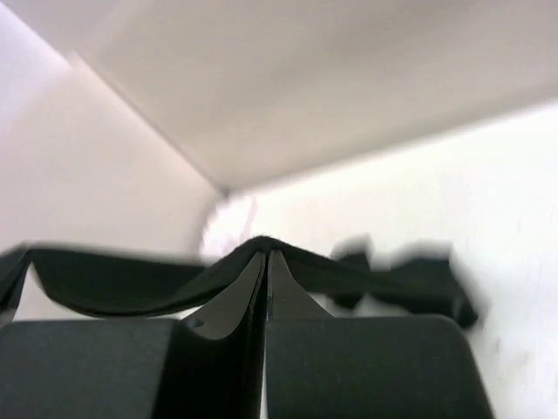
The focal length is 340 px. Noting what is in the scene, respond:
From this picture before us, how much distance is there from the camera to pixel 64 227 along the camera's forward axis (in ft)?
2.576

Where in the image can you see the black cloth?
[113,279]

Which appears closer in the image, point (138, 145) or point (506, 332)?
point (506, 332)

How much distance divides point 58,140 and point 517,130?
38.66 inches

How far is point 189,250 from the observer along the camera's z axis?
1059 millimetres

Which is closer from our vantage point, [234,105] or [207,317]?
[207,317]

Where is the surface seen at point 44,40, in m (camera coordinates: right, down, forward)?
(-0.565, -0.411, 0.810)

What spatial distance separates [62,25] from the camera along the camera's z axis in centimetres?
76.7

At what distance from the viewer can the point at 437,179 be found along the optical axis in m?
0.673

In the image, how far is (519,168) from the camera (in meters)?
0.582

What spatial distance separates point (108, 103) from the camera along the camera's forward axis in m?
0.916

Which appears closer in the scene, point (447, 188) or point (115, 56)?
point (447, 188)

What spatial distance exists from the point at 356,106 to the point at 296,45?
0.181 meters

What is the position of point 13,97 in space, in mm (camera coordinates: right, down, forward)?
(-587, -253, 745)

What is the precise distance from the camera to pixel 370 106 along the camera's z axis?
0.727 meters

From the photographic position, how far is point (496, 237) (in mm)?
534

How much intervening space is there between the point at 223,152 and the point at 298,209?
11.23 inches

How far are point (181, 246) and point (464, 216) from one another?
76.8 centimetres
